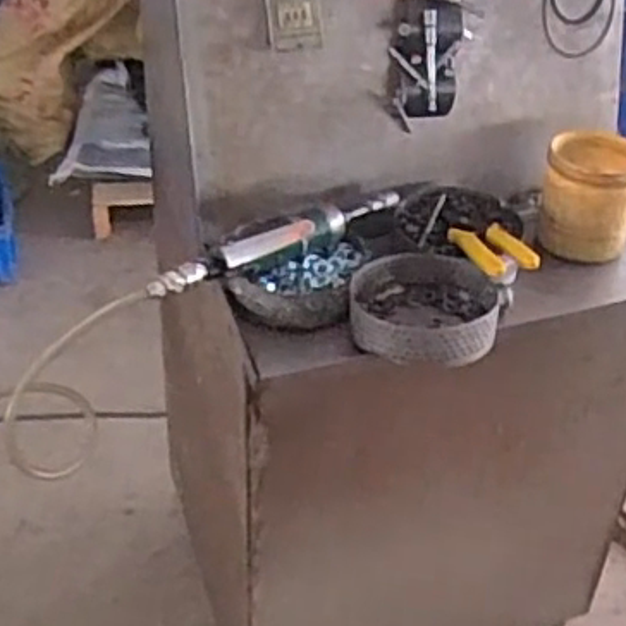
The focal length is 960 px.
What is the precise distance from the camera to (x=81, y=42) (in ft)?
8.301

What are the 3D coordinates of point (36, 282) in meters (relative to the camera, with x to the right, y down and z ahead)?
(-0.604, -0.068, 2.135)

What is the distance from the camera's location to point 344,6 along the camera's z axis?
3.090 ft

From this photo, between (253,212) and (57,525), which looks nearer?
(253,212)

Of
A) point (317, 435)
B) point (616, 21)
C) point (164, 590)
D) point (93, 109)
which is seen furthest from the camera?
point (93, 109)

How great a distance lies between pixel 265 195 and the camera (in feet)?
3.250

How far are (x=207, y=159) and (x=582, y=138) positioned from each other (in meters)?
0.405

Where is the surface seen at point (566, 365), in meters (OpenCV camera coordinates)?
(0.274, 0.056, 1.026)

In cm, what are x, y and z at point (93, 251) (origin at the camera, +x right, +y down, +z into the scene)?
(-51.1, -14.5, 226.1)

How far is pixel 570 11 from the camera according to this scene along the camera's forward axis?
102.2 cm

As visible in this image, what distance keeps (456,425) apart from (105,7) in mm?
1756

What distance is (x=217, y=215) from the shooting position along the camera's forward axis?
39.08 inches

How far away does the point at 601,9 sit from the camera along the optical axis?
3.399 feet

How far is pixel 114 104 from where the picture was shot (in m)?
2.258

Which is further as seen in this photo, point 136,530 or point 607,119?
point 136,530

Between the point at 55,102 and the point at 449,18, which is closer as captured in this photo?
the point at 449,18

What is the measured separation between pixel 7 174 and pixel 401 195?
1.532 metres

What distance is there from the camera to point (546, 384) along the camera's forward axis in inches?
40.70

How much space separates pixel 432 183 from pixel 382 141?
7.8 centimetres

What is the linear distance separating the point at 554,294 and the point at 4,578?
3.361 feet

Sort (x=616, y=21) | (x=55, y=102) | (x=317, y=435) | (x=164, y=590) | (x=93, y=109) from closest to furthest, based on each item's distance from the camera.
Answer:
(x=317, y=435)
(x=616, y=21)
(x=164, y=590)
(x=93, y=109)
(x=55, y=102)

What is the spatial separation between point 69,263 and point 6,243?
0.152 metres

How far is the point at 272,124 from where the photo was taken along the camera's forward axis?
3.166 feet
